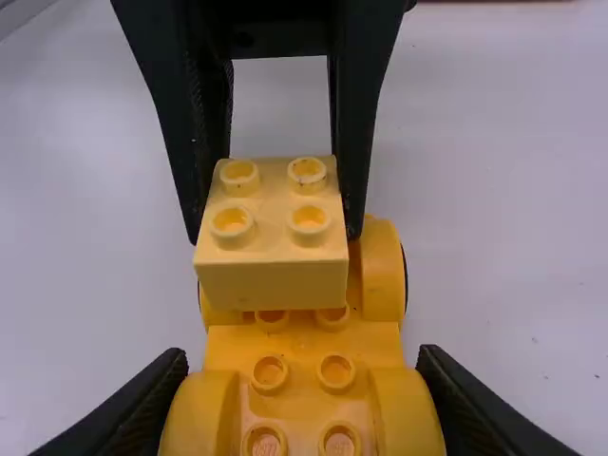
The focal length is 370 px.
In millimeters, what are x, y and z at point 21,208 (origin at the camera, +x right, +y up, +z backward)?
(-124, 10, -161)

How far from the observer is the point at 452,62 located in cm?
23.0

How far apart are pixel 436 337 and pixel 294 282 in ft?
0.192

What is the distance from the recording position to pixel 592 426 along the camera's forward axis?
97mm

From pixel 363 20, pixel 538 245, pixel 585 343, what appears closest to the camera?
pixel 363 20

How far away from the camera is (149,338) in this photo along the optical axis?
11.9 centimetres

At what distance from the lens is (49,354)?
117 millimetres

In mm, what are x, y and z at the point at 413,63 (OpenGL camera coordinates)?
(68, 105, -230)

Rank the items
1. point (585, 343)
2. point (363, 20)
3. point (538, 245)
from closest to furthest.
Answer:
point (363, 20) → point (585, 343) → point (538, 245)

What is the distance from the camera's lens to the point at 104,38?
0.279 meters

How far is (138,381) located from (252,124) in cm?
14.9

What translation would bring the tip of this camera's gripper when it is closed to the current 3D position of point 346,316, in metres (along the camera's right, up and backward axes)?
(0.010, 0.013, -0.001)

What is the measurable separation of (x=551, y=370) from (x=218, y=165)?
0.110 m

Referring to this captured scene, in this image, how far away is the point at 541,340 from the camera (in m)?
0.112

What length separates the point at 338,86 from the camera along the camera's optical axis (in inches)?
3.22

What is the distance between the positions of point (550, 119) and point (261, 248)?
0.596 ft

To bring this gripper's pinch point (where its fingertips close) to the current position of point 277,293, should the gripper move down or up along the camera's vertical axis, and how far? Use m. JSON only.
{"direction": "up", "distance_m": 0.021}

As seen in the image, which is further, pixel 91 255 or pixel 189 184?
pixel 91 255

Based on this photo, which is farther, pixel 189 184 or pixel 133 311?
pixel 133 311

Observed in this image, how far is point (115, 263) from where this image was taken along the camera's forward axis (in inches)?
5.48

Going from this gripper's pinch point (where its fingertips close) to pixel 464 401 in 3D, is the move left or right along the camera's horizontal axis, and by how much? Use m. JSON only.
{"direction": "right", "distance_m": 0.028}

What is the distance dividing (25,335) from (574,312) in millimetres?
178

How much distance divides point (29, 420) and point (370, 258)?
0.106 metres

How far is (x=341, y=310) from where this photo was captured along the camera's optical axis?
98 millimetres

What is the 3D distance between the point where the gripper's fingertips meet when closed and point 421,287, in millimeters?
53

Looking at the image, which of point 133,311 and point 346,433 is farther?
point 133,311

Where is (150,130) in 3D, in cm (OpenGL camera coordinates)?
(-8.2, 5.4, -19.6)
